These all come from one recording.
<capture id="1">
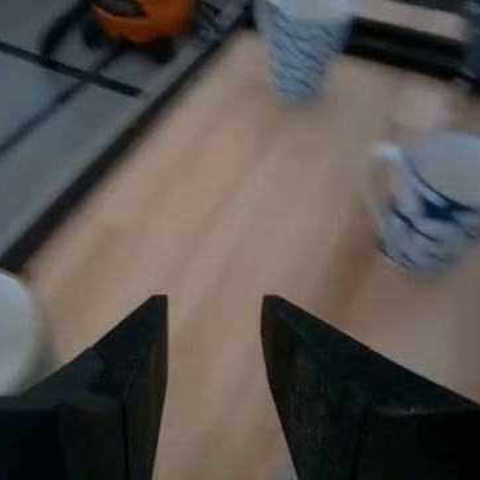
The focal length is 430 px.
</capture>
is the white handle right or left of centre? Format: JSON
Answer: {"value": "right"}
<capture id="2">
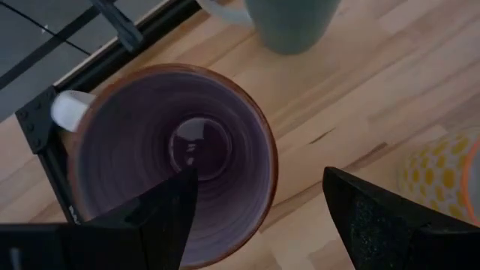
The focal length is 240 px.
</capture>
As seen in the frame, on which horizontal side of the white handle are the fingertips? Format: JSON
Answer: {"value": "right"}
